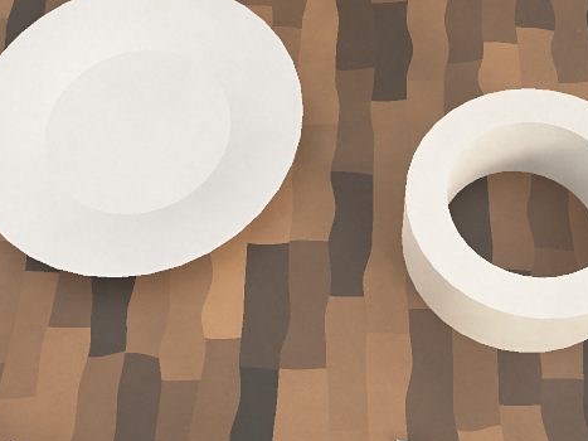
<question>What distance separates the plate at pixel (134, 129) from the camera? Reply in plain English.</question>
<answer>It's 484 mm away.</answer>
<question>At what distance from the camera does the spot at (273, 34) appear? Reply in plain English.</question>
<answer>The camera is 488 mm from the spot at (273, 34).</answer>
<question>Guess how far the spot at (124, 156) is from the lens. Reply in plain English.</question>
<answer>It's about 477 mm away.</answer>
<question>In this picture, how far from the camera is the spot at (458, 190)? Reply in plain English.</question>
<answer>Estimated at 458 mm.</answer>
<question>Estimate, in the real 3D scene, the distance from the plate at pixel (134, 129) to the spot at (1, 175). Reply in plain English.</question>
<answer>About 73 mm.</answer>
